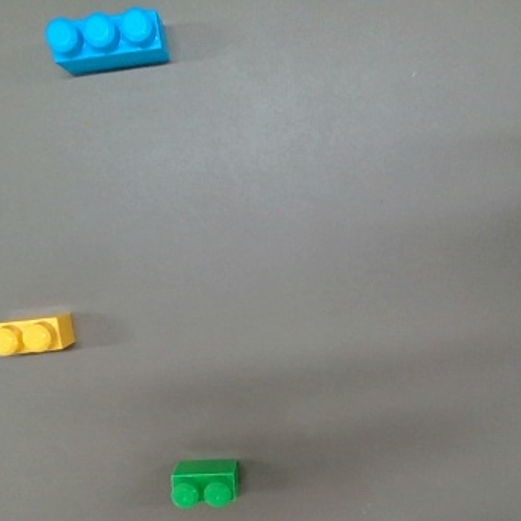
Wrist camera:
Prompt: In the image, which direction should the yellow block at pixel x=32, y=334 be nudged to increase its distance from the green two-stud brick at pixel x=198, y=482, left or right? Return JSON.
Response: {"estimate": "left"}

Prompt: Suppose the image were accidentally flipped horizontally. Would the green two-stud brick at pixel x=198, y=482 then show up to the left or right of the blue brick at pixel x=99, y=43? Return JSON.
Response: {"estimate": "left"}

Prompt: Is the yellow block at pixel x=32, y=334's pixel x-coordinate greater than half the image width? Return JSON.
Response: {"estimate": "no"}

